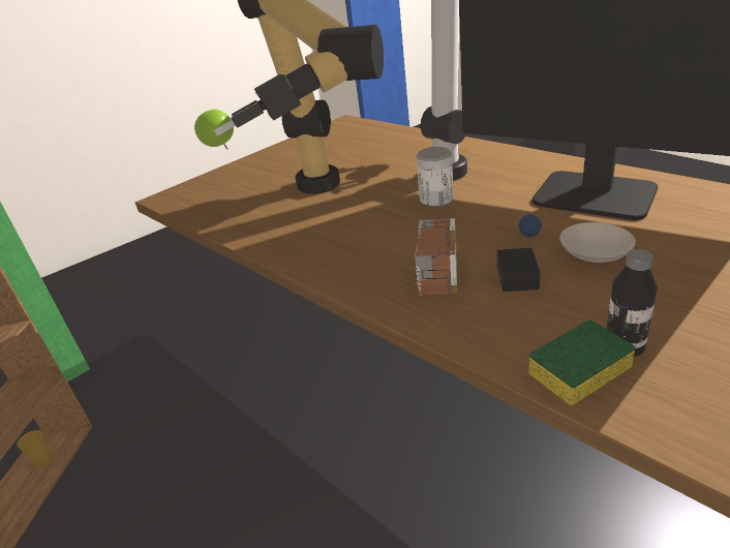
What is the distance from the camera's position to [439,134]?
1.21 m

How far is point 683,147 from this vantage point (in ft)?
3.20

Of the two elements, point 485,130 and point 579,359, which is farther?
point 485,130

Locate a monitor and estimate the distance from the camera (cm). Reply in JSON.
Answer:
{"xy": [627, 62], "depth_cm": 95.4}

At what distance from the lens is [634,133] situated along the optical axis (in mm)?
1009

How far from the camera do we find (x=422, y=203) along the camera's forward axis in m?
1.18

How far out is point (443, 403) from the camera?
1762 mm

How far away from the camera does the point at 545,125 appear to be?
3.584 ft

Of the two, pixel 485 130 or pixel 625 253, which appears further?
pixel 485 130

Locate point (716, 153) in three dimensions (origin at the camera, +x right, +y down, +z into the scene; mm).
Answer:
(625, -215, 952)

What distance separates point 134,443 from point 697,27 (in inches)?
72.80

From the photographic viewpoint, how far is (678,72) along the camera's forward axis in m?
0.92

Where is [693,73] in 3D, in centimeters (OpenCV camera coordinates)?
(55.8, -34.0, 90.8)

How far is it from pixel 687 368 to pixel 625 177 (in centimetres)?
60.0

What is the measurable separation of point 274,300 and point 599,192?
157.2 centimetres

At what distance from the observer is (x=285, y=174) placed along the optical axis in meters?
1.43

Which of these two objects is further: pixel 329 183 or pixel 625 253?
pixel 329 183

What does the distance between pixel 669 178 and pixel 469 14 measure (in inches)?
21.36

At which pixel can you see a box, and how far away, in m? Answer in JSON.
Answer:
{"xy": [436, 257], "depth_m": 0.856}

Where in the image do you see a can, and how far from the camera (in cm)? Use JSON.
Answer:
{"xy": [435, 176], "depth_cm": 112.0}
